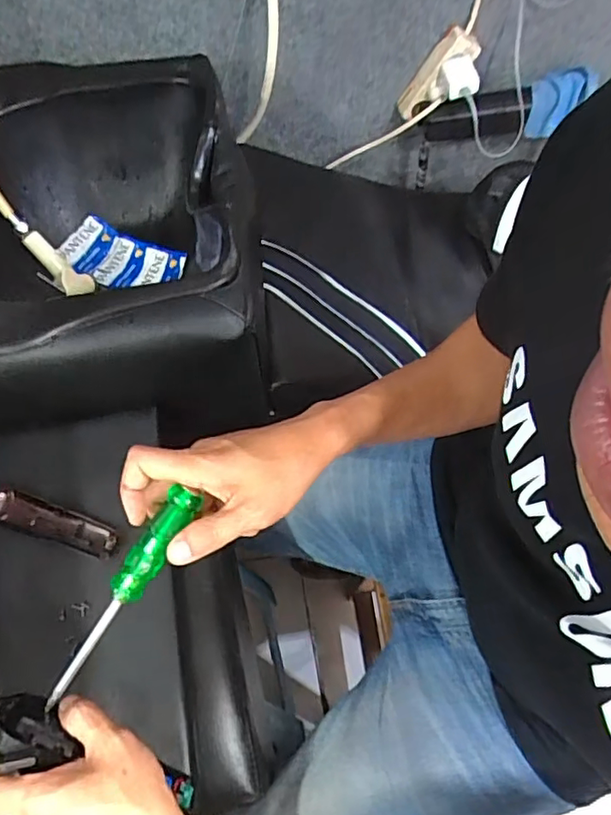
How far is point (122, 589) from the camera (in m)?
0.394
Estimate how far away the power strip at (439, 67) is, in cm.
98.3
